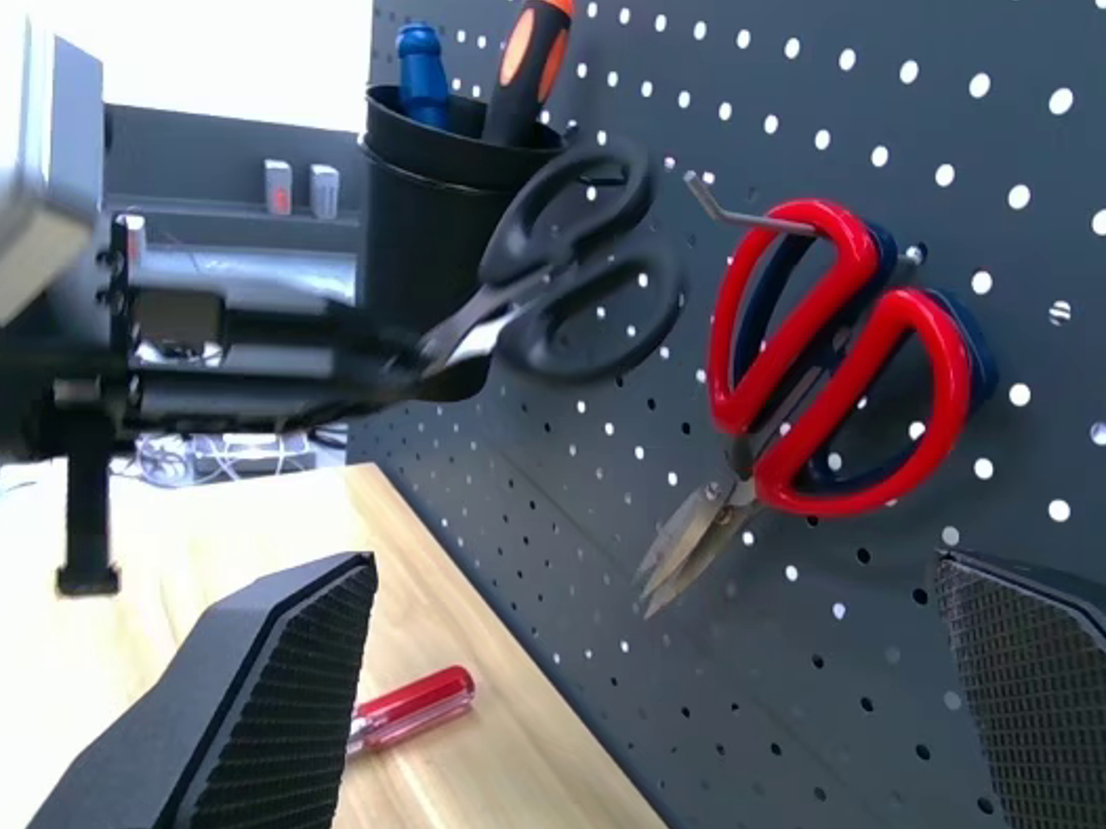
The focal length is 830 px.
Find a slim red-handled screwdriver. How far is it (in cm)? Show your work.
Location: (535, 49)
Opposite edges: (503, 61), (556, 77)
Apparent span = √((556 − 503)² + (77 − 61)²) = 55 px
Physical span ≈ 2.2 cm
Distance from the camera = focal length × physical span ÷ apparent span = 830 × 2.2 ÷ 55 = 33.2 cm
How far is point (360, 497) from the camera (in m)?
0.595
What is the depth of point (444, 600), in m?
0.512
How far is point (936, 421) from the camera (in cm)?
20.2
